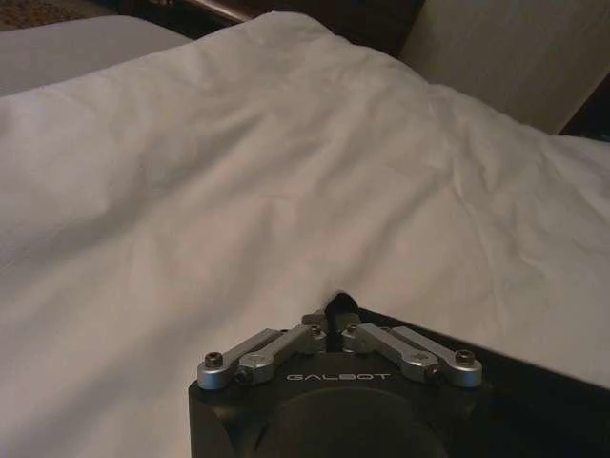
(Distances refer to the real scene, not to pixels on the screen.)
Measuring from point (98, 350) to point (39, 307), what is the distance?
41 millimetres

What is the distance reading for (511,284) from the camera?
378mm

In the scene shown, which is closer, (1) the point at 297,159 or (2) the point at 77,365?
(2) the point at 77,365

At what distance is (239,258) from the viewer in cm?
28.7

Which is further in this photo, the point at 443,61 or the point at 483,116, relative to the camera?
the point at 443,61

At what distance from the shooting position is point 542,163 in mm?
863

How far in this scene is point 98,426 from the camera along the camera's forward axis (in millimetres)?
163

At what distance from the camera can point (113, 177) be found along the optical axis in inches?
10.97

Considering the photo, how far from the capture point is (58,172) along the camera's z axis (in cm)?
25.6

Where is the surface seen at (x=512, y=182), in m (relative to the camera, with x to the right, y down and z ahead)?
(0.369, -0.090, 0.670)

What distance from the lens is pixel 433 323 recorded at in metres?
0.31

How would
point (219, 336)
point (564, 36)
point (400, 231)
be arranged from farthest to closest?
1. point (564, 36)
2. point (400, 231)
3. point (219, 336)

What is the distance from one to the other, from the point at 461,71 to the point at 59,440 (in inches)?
134.07

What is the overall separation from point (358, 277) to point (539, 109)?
3458mm

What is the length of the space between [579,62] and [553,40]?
27.9 centimetres

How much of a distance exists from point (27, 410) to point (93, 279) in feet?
0.27

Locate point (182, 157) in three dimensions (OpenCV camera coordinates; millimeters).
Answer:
(-112, -68, 340)

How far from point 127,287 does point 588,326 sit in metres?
0.42

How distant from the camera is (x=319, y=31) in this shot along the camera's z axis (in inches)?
44.40

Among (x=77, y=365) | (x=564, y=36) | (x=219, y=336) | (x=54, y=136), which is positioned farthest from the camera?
(x=564, y=36)

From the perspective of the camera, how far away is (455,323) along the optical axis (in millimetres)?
313

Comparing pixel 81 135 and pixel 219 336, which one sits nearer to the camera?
pixel 219 336

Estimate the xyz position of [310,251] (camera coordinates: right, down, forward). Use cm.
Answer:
(0.3, 1.6, 32.3)
